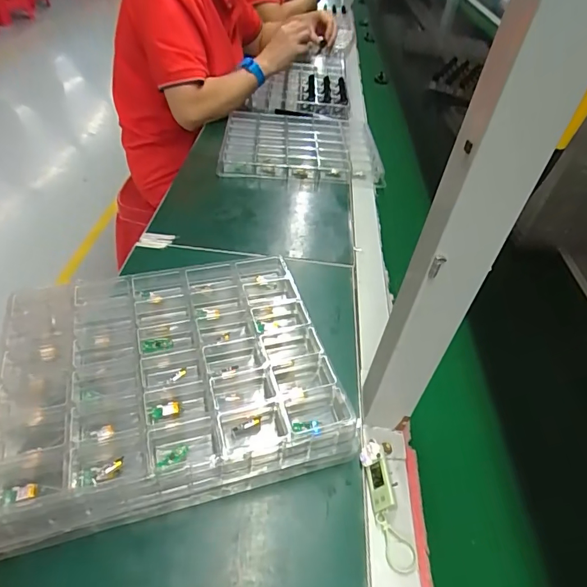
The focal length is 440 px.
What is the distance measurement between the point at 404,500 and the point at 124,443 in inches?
9.69

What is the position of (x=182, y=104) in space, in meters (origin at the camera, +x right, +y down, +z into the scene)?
(-0.224, -0.383, 0.898)

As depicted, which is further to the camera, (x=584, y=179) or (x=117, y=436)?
(x=584, y=179)

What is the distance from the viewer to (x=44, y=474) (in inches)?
13.73

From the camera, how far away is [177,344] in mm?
445

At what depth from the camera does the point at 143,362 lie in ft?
1.38

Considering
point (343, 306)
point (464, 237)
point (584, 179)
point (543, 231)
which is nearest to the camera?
point (464, 237)

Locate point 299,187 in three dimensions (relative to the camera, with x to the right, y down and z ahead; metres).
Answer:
(0.010, -0.181, 0.761)

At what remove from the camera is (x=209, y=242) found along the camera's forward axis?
62.7 cm

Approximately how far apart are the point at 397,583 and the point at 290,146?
27.23 inches

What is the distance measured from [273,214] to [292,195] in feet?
0.24

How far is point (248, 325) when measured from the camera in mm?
472

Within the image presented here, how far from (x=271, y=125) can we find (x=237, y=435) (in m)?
0.68

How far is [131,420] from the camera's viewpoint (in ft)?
1.28

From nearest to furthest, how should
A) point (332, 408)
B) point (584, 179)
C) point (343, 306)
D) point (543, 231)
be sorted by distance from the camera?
point (332, 408) → point (343, 306) → point (584, 179) → point (543, 231)

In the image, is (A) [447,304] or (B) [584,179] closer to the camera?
(A) [447,304]

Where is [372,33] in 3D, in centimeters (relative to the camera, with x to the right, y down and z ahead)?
(29.5, -96.4, 164.7)

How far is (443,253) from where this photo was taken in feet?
0.94

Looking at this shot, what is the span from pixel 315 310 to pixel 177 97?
1.961 feet

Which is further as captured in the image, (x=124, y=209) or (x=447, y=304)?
(x=124, y=209)

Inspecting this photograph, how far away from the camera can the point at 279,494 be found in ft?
1.25

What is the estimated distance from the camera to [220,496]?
378mm

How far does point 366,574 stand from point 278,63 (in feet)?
3.21
